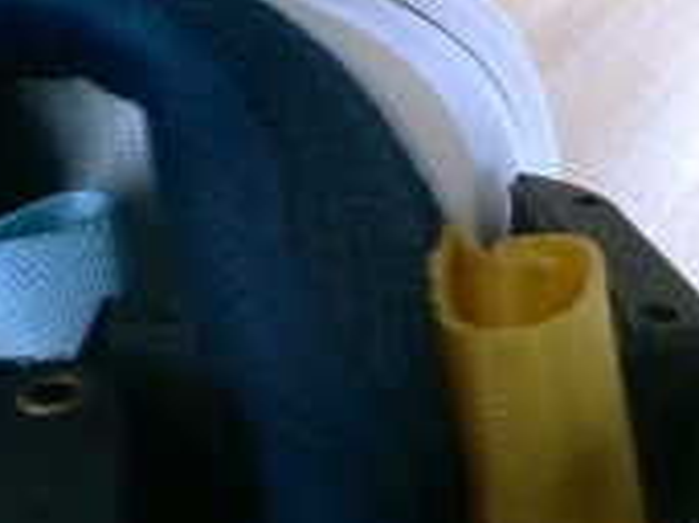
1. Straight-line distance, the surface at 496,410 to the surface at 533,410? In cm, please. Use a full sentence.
The distance from the surface at 496,410 to the surface at 533,410 is 0.3 cm.
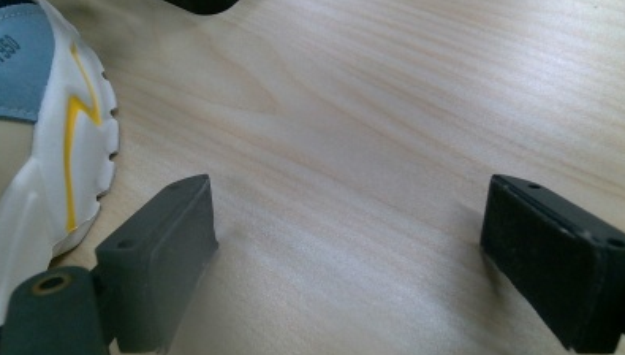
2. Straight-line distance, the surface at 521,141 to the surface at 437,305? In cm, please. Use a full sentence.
The distance from the surface at 521,141 to the surface at 437,305 is 6.6 cm.
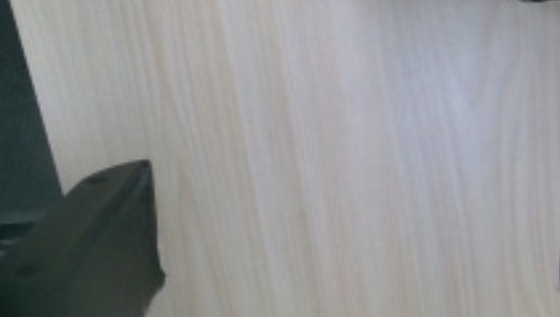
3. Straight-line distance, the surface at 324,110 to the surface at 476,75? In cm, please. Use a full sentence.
The distance from the surface at 324,110 to the surface at 476,75 is 8.7 cm.
